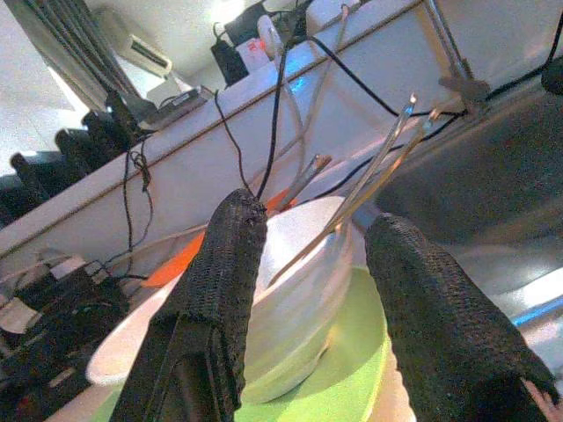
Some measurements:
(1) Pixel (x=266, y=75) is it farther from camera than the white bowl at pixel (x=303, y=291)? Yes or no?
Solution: yes
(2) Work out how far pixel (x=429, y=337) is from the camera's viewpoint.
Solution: Looks like 6.5cm.
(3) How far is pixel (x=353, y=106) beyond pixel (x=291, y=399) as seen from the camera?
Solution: About 40.4cm further away.
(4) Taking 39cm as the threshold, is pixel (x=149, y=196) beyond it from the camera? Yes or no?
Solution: yes
